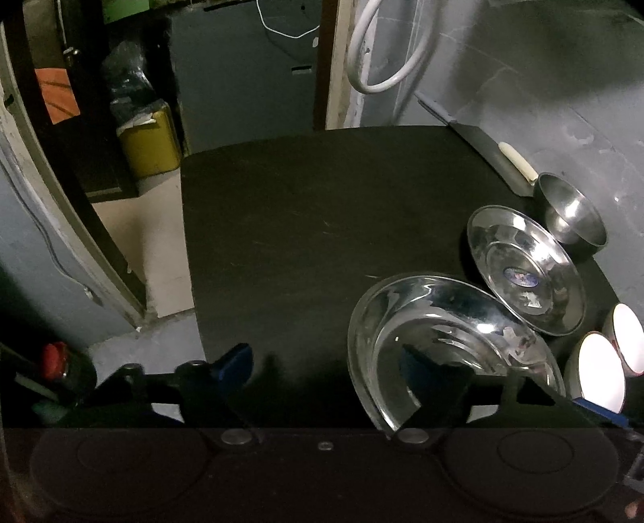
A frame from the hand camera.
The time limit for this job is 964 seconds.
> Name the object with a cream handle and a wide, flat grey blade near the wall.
It looks like a large knife or cleaver.
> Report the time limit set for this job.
The time limit for this job is 964 seconds.
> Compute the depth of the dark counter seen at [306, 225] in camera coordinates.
~10.6 inches
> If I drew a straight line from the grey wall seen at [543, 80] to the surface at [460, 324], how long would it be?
~15.5 inches
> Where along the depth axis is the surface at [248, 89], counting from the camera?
~31.2 inches
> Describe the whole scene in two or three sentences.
A dark, curved work surface holds shiny metal bowls, a broad-bladed tool with a pale handle, and two white cups or bowls near a grey marbled wall. To the left, a doorway opens onto a pale floor with a yellow container and a dark door. Dark gripper parts with blue tips show along the bottom edge.
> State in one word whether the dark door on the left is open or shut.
Open
